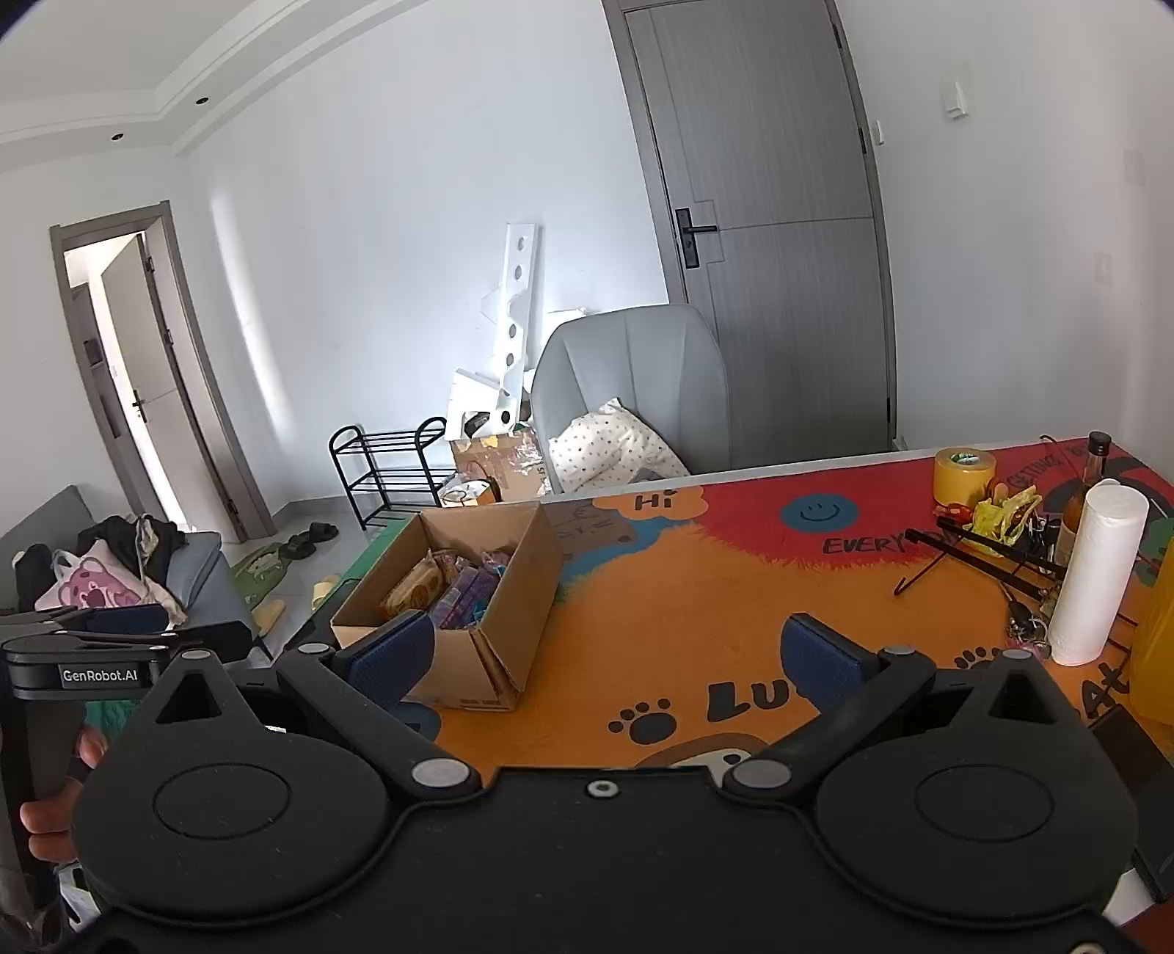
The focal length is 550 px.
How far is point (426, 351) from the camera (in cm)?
229.8
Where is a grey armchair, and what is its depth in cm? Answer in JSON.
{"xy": [658, 359], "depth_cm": 125.6}
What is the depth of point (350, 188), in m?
2.002
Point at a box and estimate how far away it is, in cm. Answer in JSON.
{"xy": [483, 664], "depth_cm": 40.0}
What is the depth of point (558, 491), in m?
1.262
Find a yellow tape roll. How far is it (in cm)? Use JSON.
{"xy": [963, 472], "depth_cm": 52.1}
